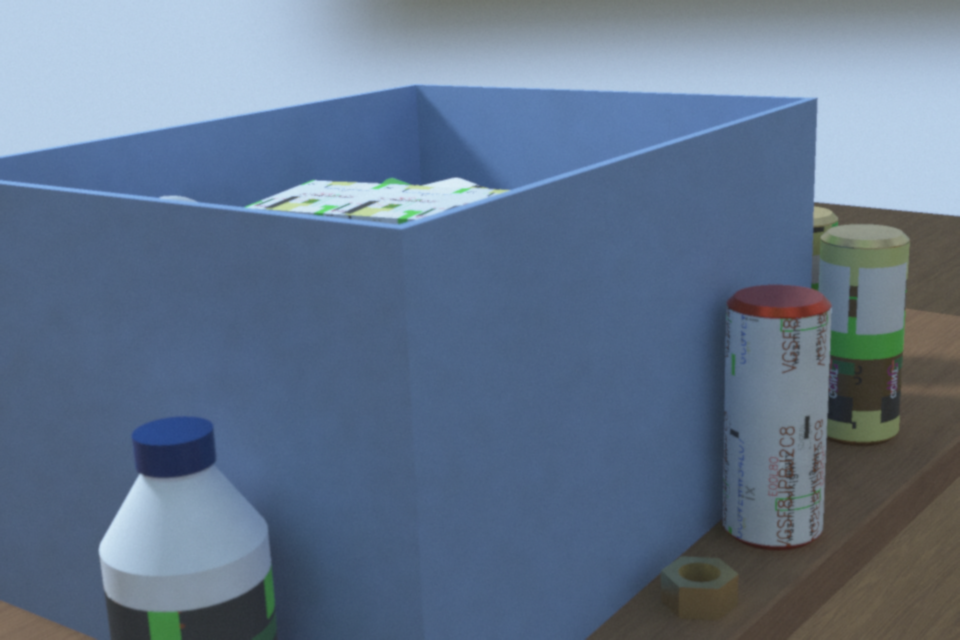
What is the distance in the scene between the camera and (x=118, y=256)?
0.539 meters

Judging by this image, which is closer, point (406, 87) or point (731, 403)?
point (731, 403)

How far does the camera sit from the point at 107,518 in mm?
590

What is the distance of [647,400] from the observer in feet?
2.052

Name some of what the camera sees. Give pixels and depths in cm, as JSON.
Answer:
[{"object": "can", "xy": [864, 330], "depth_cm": 79.2}]

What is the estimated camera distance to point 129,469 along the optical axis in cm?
57.2

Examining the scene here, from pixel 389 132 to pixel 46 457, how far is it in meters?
0.383

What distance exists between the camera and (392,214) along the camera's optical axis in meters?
0.667

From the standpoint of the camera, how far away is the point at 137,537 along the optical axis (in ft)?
1.543

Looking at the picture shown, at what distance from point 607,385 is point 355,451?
0.147m

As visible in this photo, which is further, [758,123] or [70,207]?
[758,123]

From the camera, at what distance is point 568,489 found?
57.1 centimetres

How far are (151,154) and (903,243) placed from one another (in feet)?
1.474

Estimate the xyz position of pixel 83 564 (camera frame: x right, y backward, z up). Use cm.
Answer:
(-18.8, -61.1, -11.6)

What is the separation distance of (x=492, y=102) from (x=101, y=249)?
401 millimetres

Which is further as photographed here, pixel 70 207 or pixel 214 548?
pixel 70 207

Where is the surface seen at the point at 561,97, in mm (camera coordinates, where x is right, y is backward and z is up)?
(54, -855, 148)

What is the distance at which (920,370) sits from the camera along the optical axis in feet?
3.128
